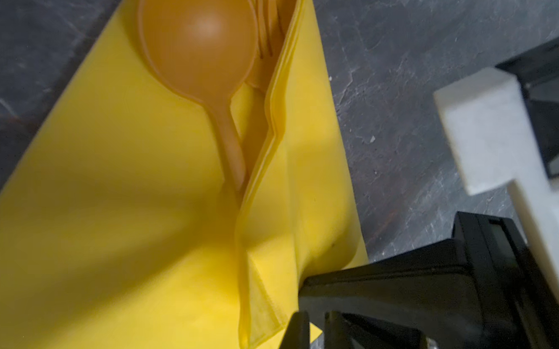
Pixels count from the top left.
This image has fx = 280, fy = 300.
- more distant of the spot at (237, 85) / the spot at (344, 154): the spot at (344, 154)
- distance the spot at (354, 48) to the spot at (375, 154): 61 mm
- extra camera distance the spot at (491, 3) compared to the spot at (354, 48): 62 mm
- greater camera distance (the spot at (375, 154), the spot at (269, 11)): the spot at (375, 154)
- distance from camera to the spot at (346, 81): 151 mm
